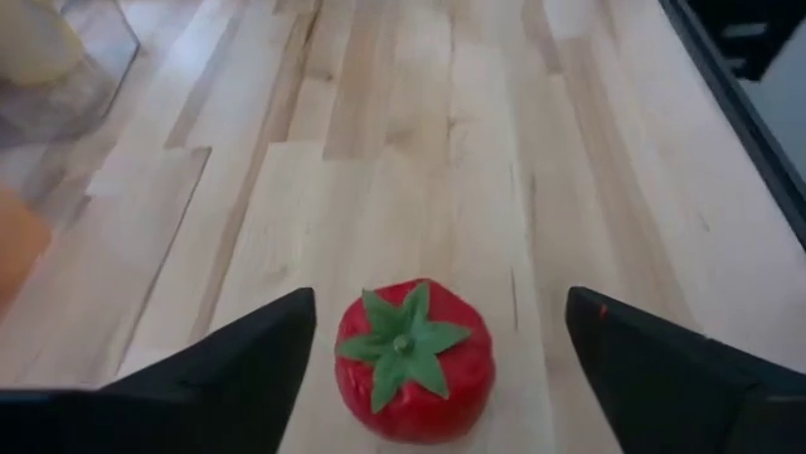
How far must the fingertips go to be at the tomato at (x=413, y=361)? The Euclidean distance from the gripper fingertips to the tomato at (x=413, y=361) is 4.3 cm.
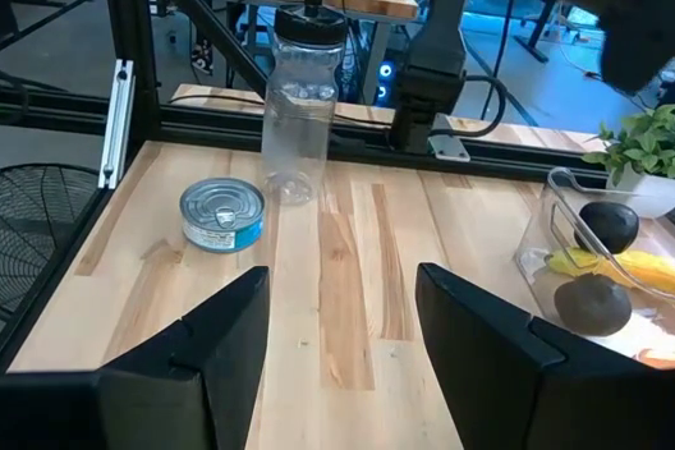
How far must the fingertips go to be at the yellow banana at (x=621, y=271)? The Euclidean distance from the gripper fingertips to the yellow banana at (x=621, y=271) is 33.1 cm.
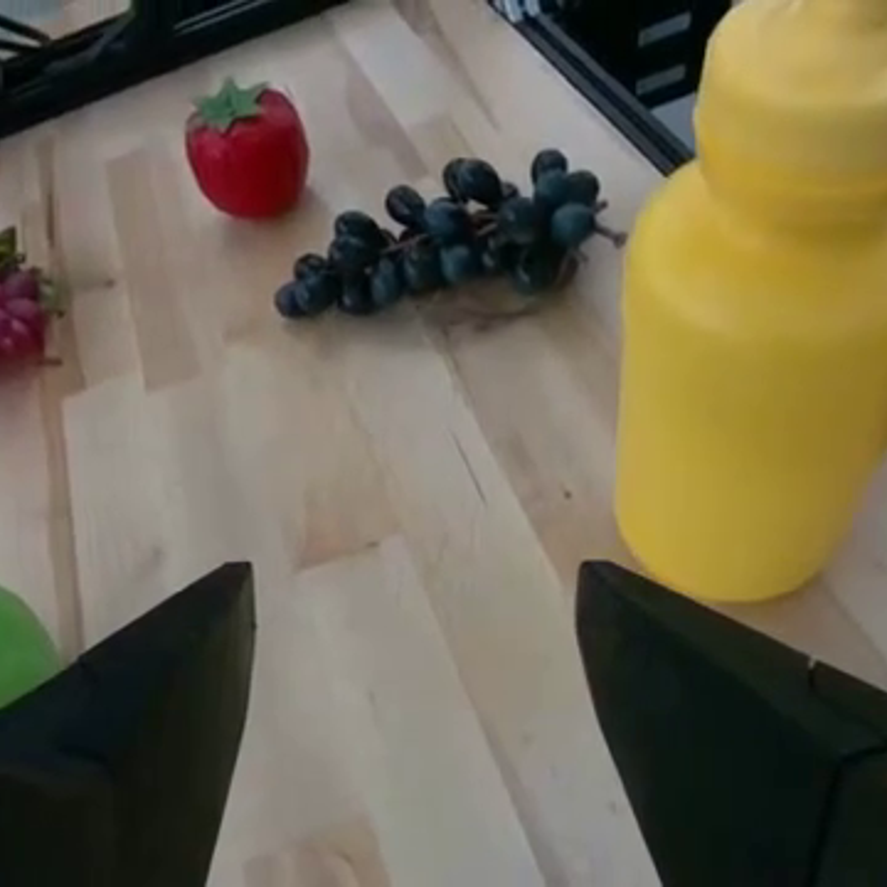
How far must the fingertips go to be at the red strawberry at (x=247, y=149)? The Euclidean distance from the gripper fingertips to the red strawberry at (x=247, y=149) is 34.1 cm.
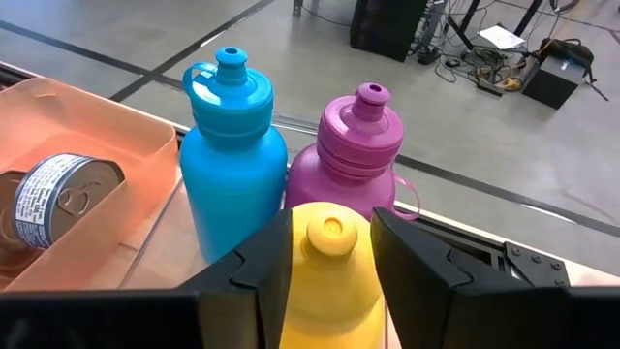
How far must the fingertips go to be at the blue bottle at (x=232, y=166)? The Euclidean distance from the gripper fingertips to the blue bottle at (x=232, y=166) is 10.2 cm.
